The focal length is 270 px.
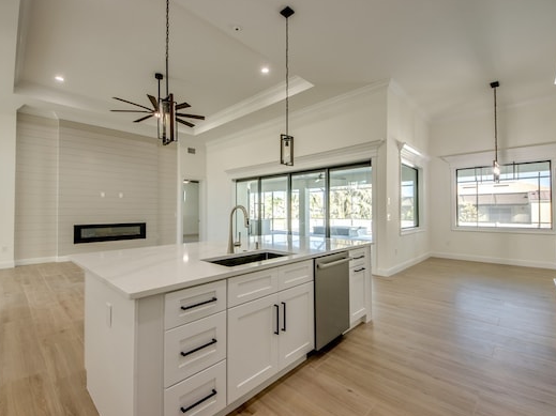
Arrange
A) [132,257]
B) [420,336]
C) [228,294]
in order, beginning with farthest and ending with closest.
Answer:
[420,336] > [132,257] > [228,294]

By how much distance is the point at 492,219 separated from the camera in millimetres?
6287

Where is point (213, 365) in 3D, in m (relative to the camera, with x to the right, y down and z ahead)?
(-0.35, 0.84, 1.43)

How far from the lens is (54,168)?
19.1ft

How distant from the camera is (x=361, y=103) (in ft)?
16.4

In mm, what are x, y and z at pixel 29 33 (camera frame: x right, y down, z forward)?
(-3305, -2316, 3279)

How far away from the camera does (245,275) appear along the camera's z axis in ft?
5.30

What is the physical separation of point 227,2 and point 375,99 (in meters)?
3.05

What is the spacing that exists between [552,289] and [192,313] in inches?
208

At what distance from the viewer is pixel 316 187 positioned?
6.02 m

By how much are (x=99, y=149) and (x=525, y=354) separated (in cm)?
818

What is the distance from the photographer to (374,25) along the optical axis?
10.8ft

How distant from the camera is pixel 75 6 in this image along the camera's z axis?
2882mm

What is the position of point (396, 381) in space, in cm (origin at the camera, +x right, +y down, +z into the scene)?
(83, 124, 199)

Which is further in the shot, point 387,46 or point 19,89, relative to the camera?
point 19,89

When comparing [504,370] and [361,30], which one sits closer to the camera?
[504,370]

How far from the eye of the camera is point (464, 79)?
4780 mm

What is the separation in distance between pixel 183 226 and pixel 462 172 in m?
7.64

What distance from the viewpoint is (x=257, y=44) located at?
3530 mm

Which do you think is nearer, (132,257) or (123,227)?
(132,257)

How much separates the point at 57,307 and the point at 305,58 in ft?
15.4

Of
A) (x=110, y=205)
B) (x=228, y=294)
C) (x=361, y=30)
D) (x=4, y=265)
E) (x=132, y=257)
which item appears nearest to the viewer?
(x=228, y=294)

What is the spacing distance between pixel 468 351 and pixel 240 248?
2147mm
